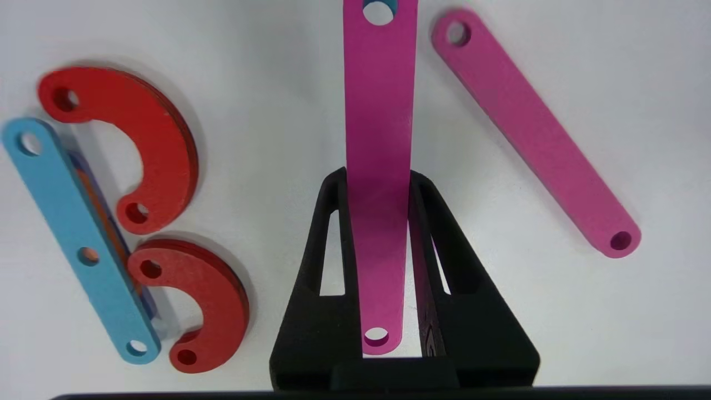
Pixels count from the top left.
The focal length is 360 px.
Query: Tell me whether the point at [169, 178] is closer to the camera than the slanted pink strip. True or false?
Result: False.
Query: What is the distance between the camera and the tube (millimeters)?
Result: No tube in this image.
